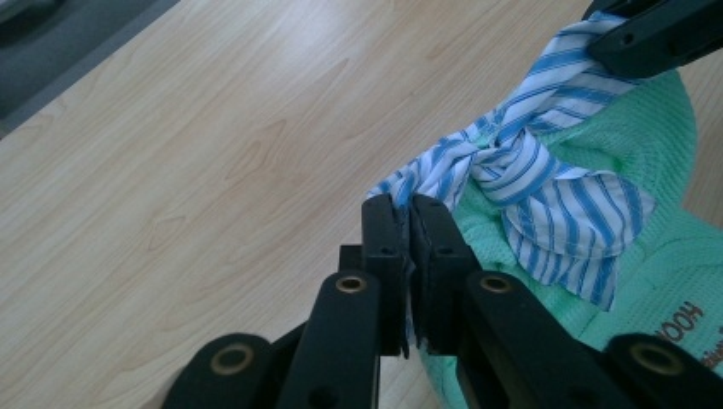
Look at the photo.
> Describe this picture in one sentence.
Black robotic gripper jaws hold a blue-and-white striped strip of fabric that is knotted over a mint-green textured fabric item with lettering on it, all on a light wood-grain surface.
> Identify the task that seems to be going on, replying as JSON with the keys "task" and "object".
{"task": "tying or untying a knot", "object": "blue-and-white striped fabric"}
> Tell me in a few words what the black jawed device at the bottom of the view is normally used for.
Gripping and moving objects
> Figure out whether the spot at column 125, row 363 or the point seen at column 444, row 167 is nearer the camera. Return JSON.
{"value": "point seen at column 444, row 167"}
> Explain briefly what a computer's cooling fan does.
It moves air through the computer to carry heat away from its components.
